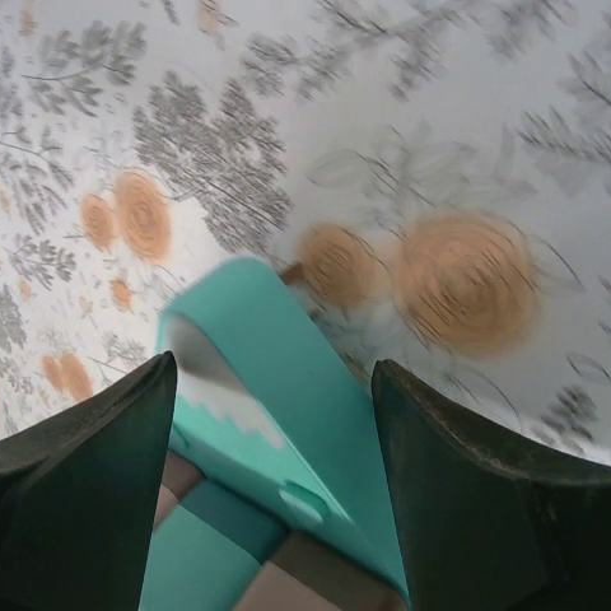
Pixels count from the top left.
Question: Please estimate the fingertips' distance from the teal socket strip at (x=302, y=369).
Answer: 1.1 centimetres

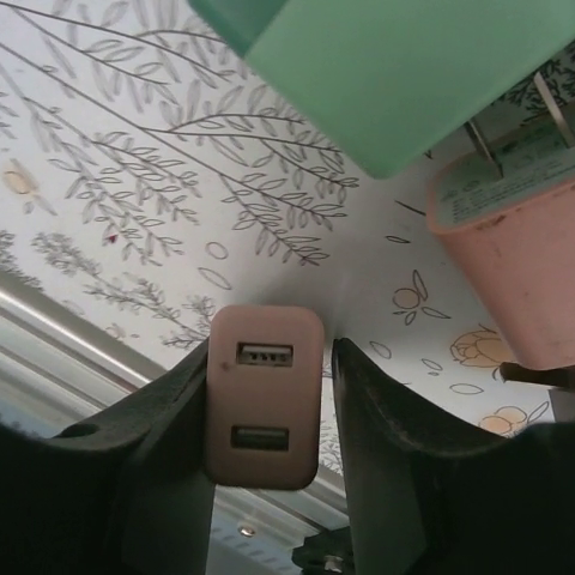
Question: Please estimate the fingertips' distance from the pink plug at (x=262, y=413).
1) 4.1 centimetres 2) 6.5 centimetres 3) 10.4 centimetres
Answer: 1

